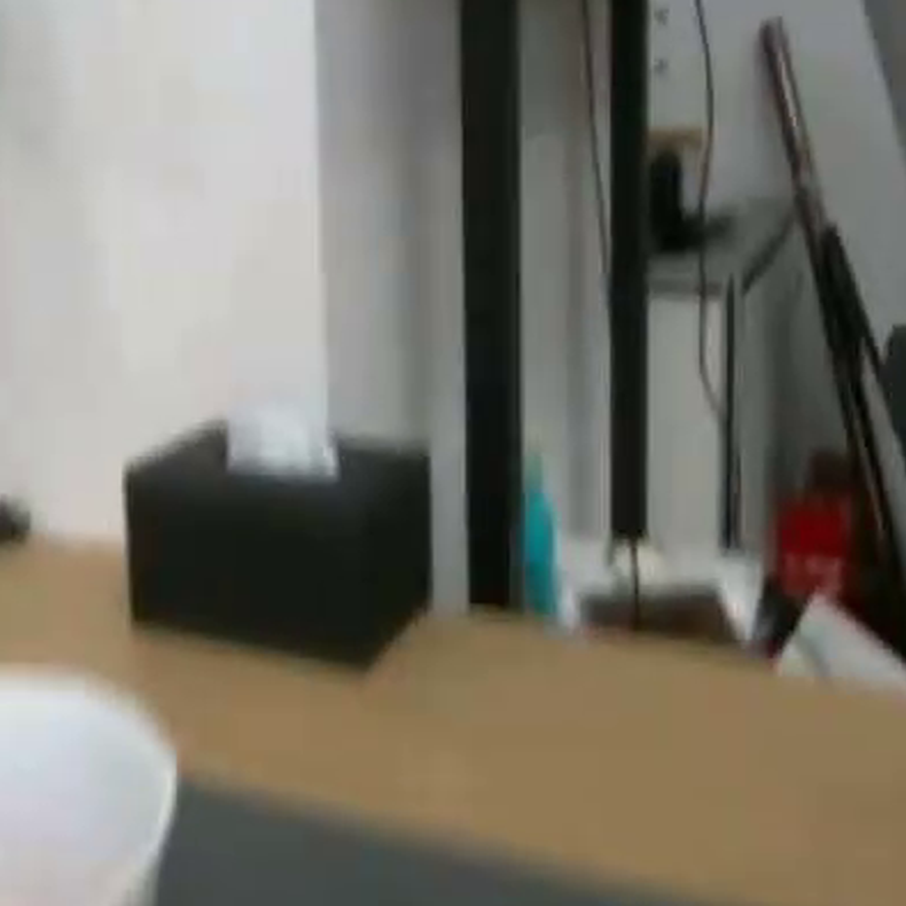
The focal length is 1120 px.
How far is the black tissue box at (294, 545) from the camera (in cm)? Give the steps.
Actual size ≈ 23.0 cm
Edges: (126, 526), (429, 561)
Size in the image = √((429 − 126)² + (561 − 526)²) = 305 px
Depth = focal length × actual size / size in the image = 1120 × 23.0 / 305 = 84.5 cm
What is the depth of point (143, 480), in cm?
83.7
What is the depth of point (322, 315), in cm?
90.3
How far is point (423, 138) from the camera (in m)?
1.03
